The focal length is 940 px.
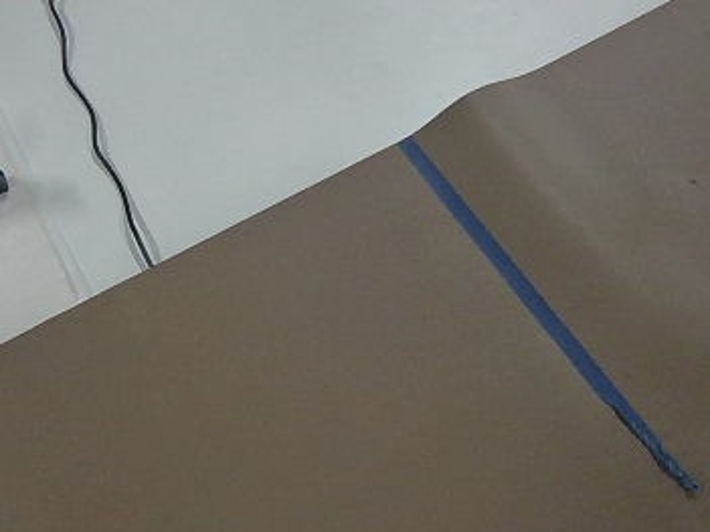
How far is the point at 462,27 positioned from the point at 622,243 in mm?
299

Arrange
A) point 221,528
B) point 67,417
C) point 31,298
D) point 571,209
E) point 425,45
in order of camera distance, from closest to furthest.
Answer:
1. point 221,528
2. point 67,417
3. point 571,209
4. point 31,298
5. point 425,45

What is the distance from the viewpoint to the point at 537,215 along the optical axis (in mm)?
533

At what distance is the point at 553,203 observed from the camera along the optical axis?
0.537m

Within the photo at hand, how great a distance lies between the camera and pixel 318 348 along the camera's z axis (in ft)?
1.631

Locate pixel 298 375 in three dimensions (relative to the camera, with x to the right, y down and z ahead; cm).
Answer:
(-3.0, 5.7, 49.0)

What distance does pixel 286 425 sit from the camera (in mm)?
476

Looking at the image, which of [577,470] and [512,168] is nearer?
[577,470]

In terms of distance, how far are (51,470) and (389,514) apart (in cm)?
17.2

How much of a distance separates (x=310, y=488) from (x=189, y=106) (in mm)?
371

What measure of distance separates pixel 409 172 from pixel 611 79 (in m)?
0.140

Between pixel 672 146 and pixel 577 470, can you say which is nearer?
pixel 577 470

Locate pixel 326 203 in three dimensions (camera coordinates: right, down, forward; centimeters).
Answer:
(-1.6, -3.6, 54.5)

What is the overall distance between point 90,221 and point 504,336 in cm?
33.2

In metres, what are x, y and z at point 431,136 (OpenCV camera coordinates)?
(0.046, -0.077, 0.565)

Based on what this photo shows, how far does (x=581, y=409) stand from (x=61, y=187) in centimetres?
41.8

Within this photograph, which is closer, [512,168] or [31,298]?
[512,168]

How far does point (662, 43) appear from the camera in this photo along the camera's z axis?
59.4 centimetres

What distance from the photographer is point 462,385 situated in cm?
48.2

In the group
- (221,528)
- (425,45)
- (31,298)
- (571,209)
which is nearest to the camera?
(221,528)

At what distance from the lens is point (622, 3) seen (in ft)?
2.485

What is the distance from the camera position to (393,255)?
0.524m

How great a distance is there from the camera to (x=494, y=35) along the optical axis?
2.452 feet
